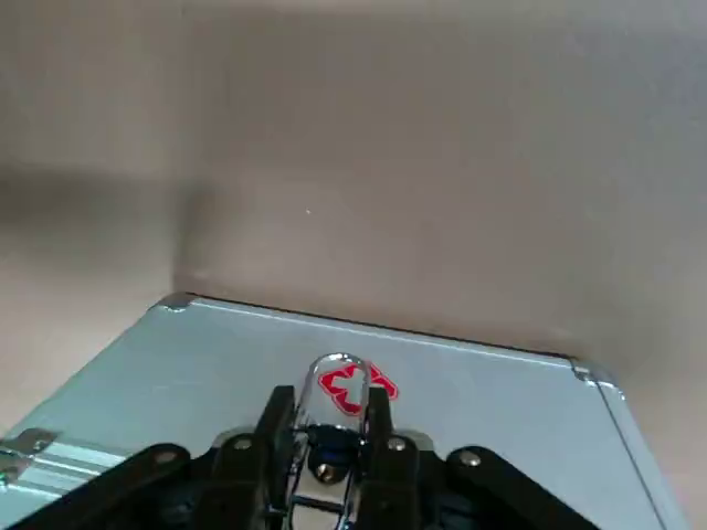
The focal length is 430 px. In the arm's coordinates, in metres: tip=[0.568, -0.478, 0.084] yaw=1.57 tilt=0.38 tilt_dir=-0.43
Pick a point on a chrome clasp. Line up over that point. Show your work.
Chrome clasp: pixel (337, 381)
Spot straight below the gripper: (332, 410)
Offset right in the picture ≈ -0.003 m
Offset up in the picture ≈ -0.006 m, after correcting for the viewing angle (in raw pixels, the point is above the landing spot)
Picture right, in the arm's axes = (cos(yaw), sin(yaw)) = (cos(1.57), sin(1.57)) = (0.001, 1.000)
Picture up, in the arm's axes = (-sin(yaw), cos(yaw)) = (-1.000, 0.001)
Move = offset right × picture right + offset up × picture up = -0.003 × (0.001, 1.000) + (-0.006) × (-1.000, 0.001) = (0.006, -0.003) m
Target = tip + move = (0.568, -0.478) + (0.006, -0.003) = (0.574, -0.481) m
Distance to move = √(0.006² + (-0.003)²) = 0.007 m
Lined up before the move (within 0.02 m)? 0.007 < 0.02, so yes
